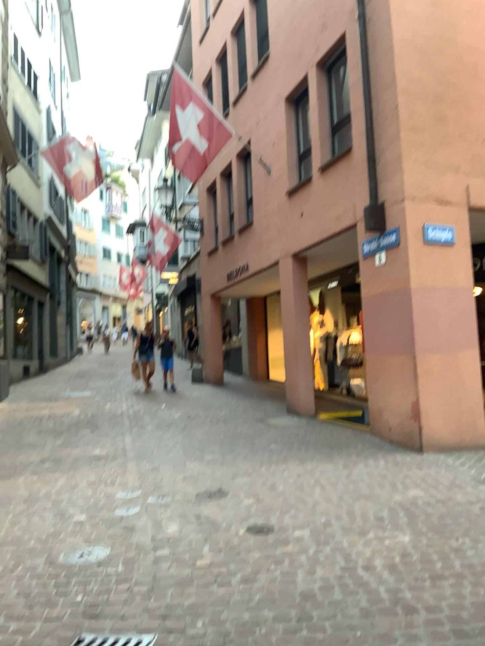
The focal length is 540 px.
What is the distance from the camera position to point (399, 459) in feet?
15.6

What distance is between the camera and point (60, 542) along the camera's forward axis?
11.9ft

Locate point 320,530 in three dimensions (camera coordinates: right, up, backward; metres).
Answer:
(0.54, -1.45, -3.67)

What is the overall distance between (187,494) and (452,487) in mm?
2063

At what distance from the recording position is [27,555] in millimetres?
3377

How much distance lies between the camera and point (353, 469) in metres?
4.61

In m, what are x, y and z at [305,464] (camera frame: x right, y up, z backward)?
(0.57, -1.33, -4.84)

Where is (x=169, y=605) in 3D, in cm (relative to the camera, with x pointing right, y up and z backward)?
(-36, -144, -269)

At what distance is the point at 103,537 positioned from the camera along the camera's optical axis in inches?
148

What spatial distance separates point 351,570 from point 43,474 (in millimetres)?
3039

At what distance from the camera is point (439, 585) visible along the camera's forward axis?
9.24ft

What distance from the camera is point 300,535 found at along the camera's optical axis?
11.8 ft

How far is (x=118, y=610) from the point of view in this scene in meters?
2.64

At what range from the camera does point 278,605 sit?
2646mm
